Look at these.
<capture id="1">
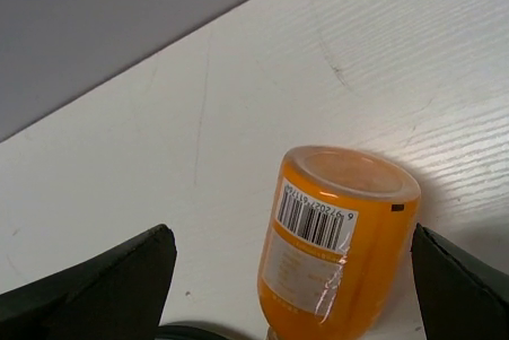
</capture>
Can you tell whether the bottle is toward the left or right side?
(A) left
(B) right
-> B
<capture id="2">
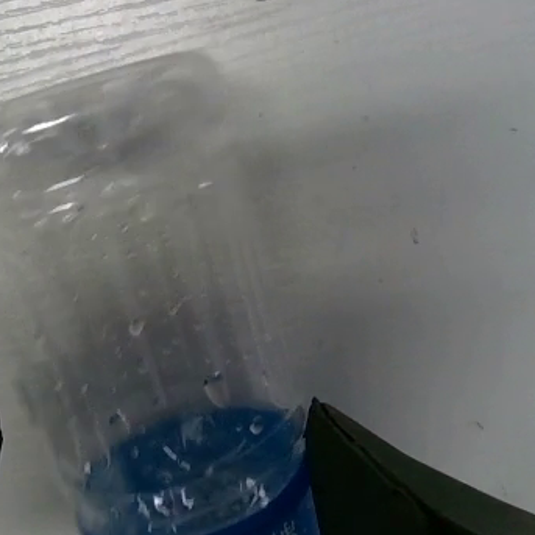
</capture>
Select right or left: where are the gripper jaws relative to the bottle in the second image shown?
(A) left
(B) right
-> B
